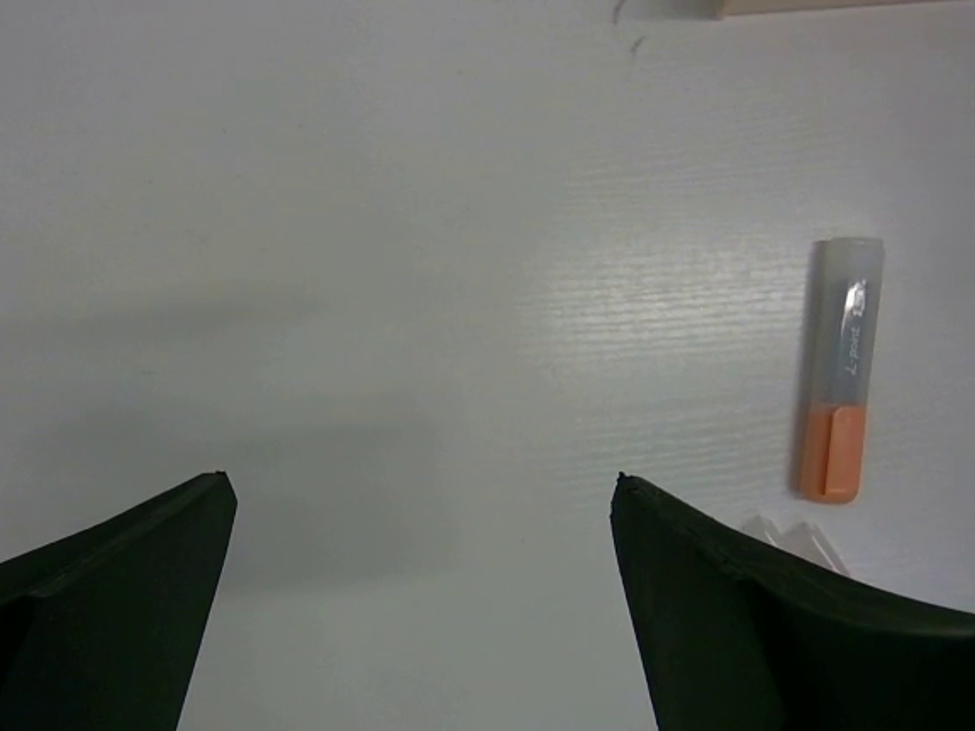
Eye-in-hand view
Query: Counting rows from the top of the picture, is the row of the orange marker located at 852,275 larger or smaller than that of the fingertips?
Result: smaller
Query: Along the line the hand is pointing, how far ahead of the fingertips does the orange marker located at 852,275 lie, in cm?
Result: 15.0 cm
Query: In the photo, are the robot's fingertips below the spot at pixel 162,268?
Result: yes
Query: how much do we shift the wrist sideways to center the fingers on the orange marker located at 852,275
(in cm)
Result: right: 18.8 cm
